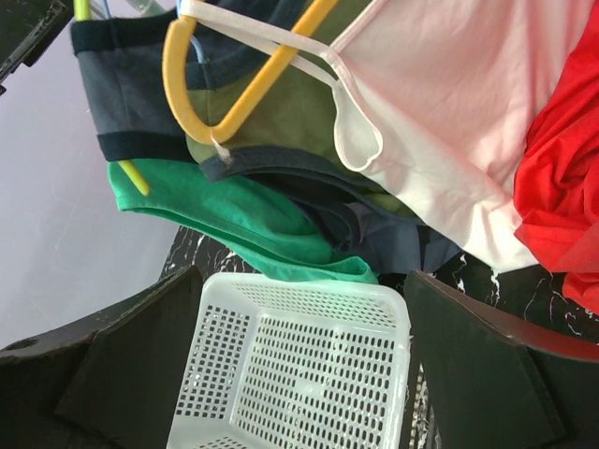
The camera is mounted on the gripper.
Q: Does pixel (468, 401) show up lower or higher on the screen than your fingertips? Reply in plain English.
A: Pixel (468, 401) is lower in the 2D image.
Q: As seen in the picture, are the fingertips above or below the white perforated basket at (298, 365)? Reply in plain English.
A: In the picture, the fingertips are above the white perforated basket at (298, 365).
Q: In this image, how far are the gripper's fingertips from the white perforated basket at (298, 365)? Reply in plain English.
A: I estimate 16.8 in.
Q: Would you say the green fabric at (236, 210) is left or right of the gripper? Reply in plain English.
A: I'd say left.
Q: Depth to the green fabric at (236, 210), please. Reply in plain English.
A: That's 13.3 in.
